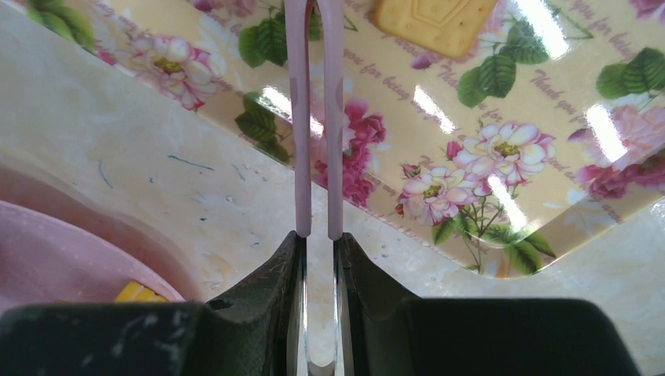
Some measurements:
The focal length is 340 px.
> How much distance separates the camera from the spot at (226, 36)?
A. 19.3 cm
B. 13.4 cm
B. 13.4 cm
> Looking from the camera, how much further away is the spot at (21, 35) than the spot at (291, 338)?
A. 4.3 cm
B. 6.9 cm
B. 6.9 cm
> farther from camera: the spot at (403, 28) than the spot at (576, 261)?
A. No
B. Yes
A. No
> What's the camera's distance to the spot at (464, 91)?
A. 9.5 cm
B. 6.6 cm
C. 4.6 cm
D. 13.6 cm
D. 13.6 cm
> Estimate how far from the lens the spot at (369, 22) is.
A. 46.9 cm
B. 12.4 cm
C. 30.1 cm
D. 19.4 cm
B. 12.4 cm
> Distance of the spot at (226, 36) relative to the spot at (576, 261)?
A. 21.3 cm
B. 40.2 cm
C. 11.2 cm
A. 21.3 cm
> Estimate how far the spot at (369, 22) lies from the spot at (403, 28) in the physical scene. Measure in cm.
1.3 cm.
